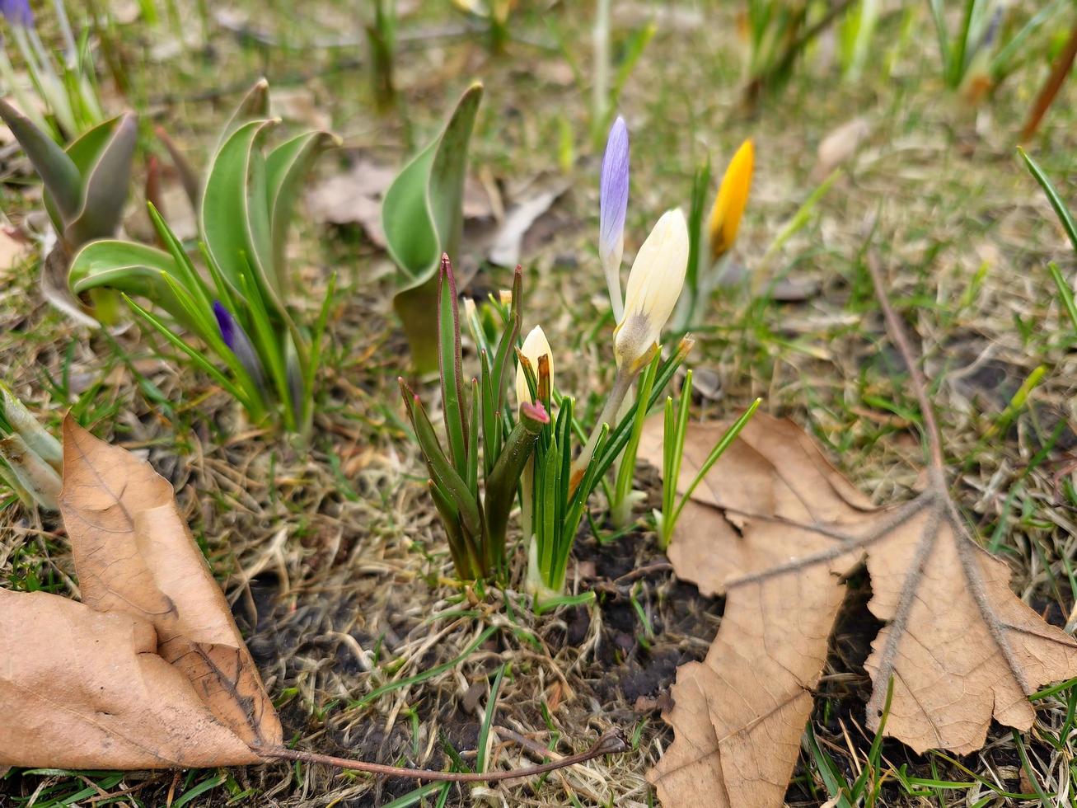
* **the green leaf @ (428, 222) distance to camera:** 318 mm
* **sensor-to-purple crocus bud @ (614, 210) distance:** 236 mm
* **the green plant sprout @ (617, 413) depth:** 264 mm
